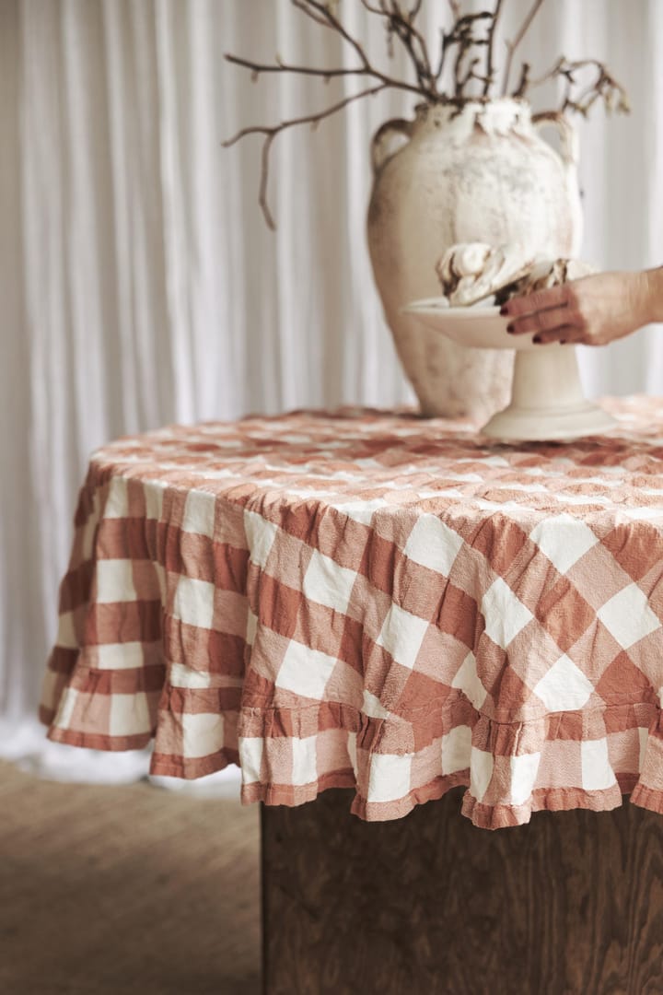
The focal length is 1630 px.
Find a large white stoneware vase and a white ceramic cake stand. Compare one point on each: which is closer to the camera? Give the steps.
Large white stoneware vase: pixel (463, 205), depth ≈ 196.7 cm
White ceramic cake stand: pixel (532, 375), depth ≈ 176.3 cm
Comparison: 176.3 < 196.7
Closer: white ceramic cake stand
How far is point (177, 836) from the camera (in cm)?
268.0
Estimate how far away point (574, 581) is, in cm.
132.9
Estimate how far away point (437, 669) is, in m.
1.374
